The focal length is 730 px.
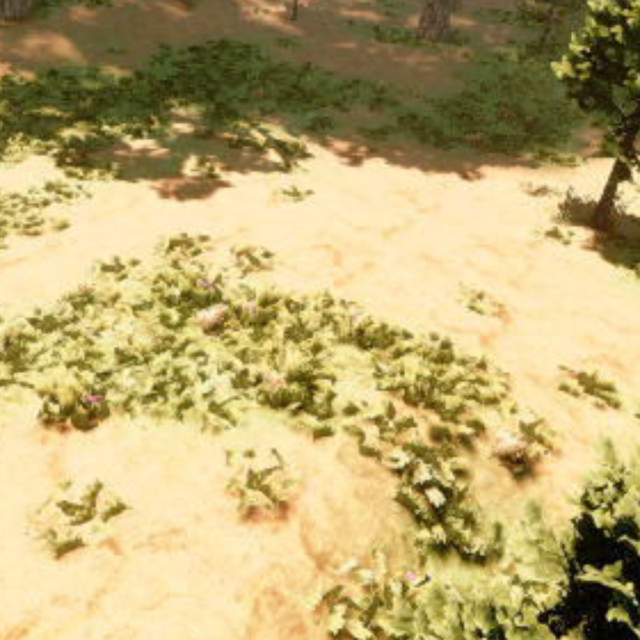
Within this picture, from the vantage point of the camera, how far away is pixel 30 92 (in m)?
16.2

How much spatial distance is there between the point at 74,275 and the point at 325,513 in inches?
203

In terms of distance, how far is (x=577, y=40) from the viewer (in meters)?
13.8

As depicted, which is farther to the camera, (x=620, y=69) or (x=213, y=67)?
(x=213, y=67)

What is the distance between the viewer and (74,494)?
21.4 ft

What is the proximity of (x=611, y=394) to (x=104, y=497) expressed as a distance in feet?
20.9

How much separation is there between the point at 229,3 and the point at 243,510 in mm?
20439

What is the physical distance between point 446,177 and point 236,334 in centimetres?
901

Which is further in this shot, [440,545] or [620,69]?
[620,69]

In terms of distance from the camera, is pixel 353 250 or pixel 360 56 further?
pixel 360 56

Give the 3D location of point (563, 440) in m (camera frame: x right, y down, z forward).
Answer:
(2.73, 1.37, 8.60)

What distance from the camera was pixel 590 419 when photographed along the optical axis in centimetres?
911

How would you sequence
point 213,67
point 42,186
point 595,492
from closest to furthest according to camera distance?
point 595,492
point 42,186
point 213,67

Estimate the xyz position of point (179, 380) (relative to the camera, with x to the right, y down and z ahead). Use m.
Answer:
(-1.55, 0.66, 7.83)

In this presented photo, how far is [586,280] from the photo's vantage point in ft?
41.0

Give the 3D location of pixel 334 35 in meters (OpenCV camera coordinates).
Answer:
(0.38, -9.08, 23.42)

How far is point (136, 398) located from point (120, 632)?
245 centimetres

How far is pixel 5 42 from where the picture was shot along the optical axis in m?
17.6

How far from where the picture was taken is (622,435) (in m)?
8.99

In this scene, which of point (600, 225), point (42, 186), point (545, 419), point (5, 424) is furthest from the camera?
point (600, 225)

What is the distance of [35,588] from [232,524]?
174 centimetres

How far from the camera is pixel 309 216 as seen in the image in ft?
40.5

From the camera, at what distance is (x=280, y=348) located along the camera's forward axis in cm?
865
